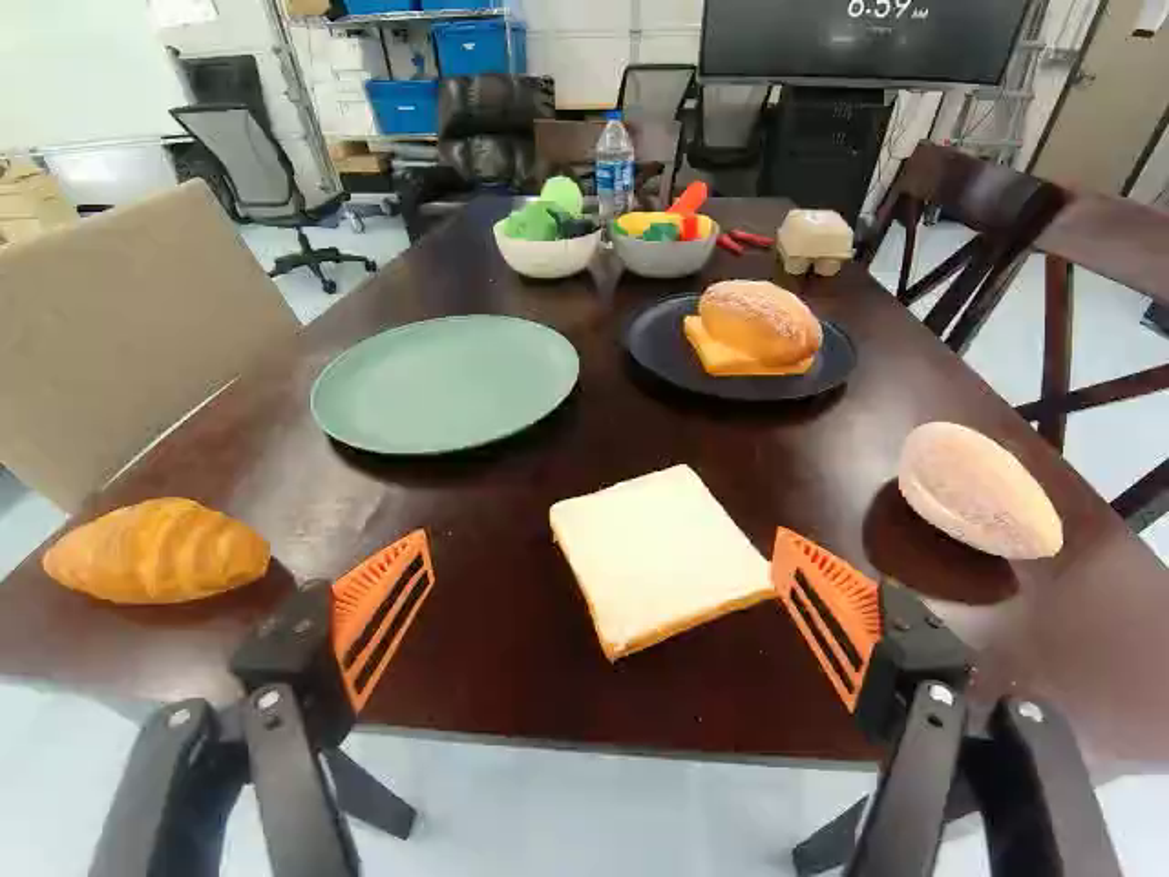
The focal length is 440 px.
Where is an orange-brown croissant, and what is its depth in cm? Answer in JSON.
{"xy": [156, 554], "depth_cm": 24.8}
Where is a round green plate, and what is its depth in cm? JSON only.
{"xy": [444, 384], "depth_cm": 44.4}
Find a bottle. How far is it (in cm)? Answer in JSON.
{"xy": [614, 167], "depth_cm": 70.1}
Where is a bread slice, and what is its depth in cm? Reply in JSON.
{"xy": [662, 554], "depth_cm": 26.9}
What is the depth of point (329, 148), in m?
3.31
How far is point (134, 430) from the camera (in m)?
0.57
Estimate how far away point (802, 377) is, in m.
0.44
